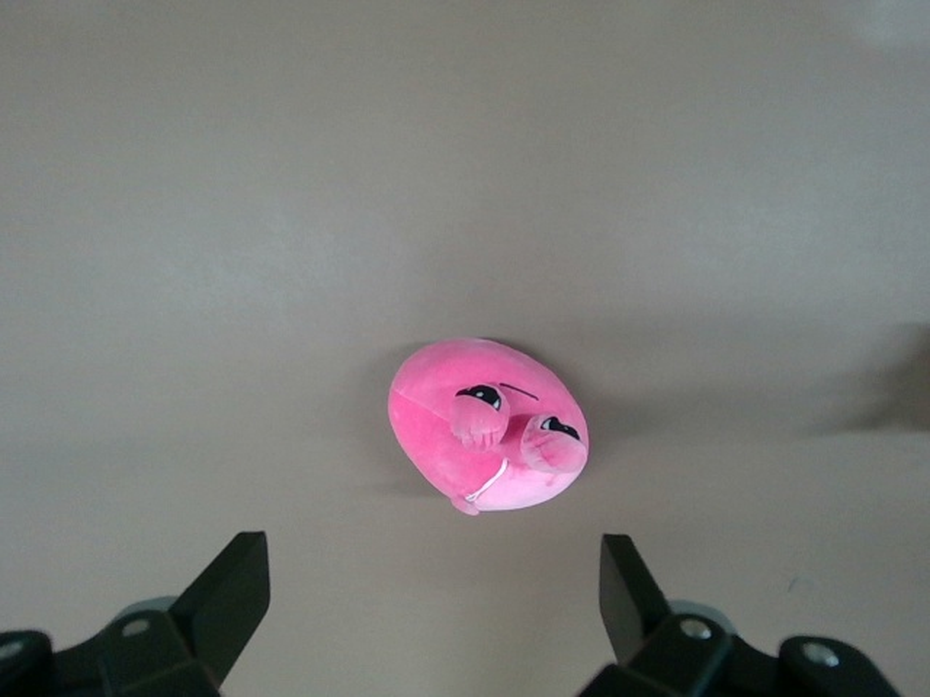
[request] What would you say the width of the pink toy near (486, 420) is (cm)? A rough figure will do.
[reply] 14 centimeters
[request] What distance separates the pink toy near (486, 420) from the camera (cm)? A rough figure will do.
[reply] 40 centimeters
